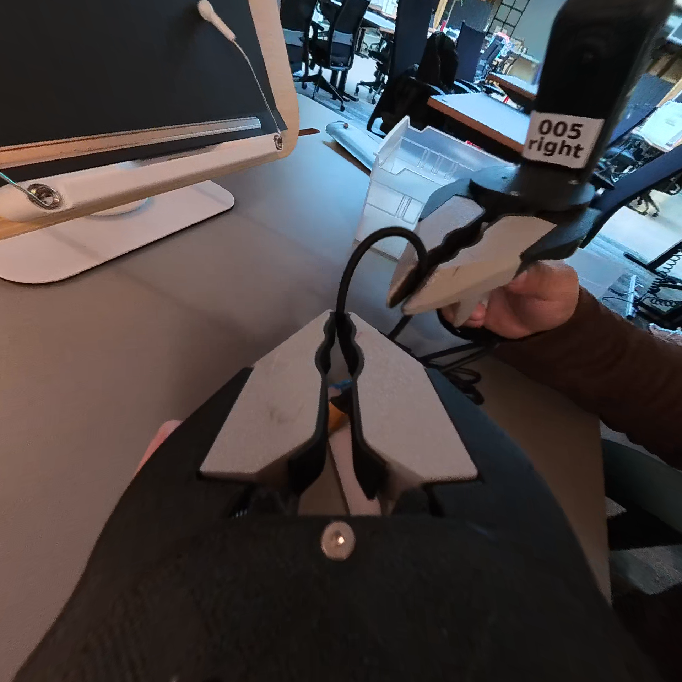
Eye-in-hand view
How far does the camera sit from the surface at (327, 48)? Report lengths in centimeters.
286.5 centimeters or so.

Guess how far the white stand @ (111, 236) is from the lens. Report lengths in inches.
The camera is 10.1 inches from the white stand @ (111, 236).

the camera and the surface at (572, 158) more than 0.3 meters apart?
no

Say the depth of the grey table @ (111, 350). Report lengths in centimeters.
Estimated at 19.9 centimeters.

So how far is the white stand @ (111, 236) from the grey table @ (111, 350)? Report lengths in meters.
~0.124 meters

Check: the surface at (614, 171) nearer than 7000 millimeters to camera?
yes

